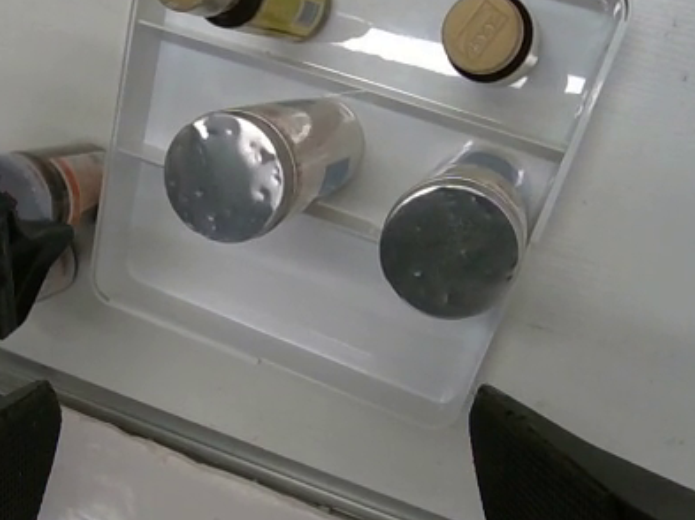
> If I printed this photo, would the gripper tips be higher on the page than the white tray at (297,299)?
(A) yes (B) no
B
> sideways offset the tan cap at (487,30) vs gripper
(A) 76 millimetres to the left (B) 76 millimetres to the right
B
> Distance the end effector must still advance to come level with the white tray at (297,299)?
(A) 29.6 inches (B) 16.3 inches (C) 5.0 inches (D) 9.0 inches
D
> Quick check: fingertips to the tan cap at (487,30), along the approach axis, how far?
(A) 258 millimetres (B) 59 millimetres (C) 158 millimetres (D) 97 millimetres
C
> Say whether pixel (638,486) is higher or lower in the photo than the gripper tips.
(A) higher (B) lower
B
